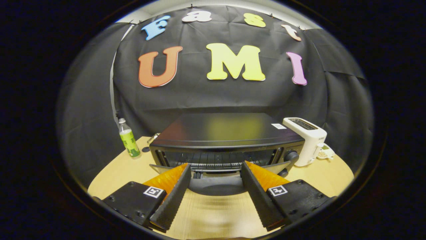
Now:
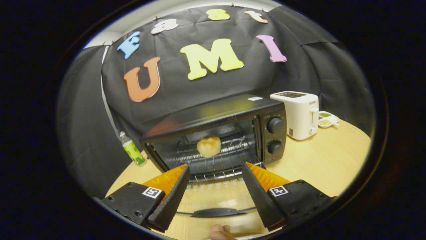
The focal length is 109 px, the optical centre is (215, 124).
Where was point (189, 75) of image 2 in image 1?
[208, 74]
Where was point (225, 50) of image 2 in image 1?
[251, 58]
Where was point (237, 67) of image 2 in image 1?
[258, 79]
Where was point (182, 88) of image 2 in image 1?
[196, 86]
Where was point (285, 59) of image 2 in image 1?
[305, 83]
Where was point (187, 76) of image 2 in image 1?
[206, 75]
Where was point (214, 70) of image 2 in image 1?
[235, 76]
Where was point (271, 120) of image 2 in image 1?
[289, 153]
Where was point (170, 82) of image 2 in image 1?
[186, 76]
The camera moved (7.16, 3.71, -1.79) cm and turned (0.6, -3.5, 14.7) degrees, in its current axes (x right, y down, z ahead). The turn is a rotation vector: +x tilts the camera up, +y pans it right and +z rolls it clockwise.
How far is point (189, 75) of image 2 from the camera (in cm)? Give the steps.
Same point in image 1: (208, 74)
Lens distortion: too large to triangulate
Depth by eye ≈ 56.3 cm
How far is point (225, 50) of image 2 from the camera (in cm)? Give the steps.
Same point in image 1: (251, 58)
Lens distortion: too large to triangulate
Depth by eye ≈ 54.0 cm
